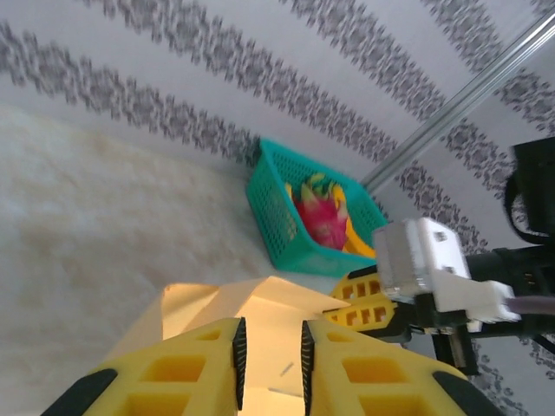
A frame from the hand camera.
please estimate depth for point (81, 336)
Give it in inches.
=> 12.4 in
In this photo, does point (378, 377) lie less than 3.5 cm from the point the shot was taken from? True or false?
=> false
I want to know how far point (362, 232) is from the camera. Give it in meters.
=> 0.798 m
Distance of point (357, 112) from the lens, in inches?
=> 26.9 in
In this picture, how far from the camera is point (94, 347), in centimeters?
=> 31.6 cm
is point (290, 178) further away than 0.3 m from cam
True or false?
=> true
